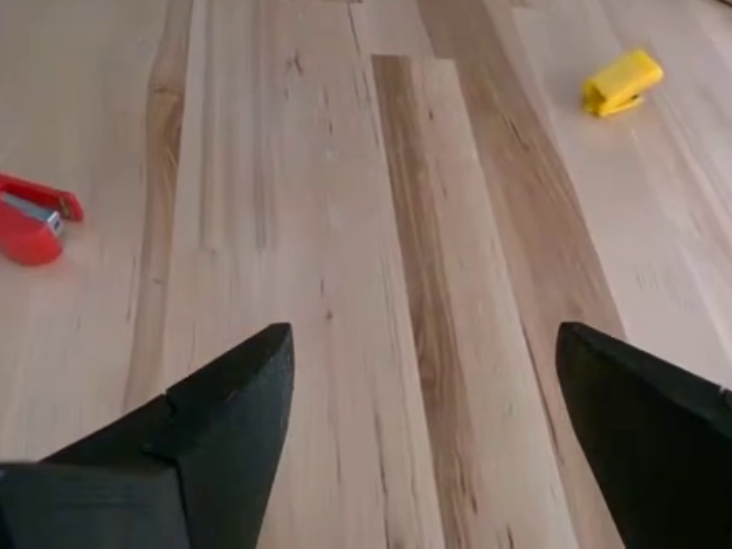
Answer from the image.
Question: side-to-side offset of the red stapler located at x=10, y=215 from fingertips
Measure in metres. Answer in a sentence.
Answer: The sideways correction needed to align the end effector with the red stapler located at x=10, y=215 is 0.14 m left.

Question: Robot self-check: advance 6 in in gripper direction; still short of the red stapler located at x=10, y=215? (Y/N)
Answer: N

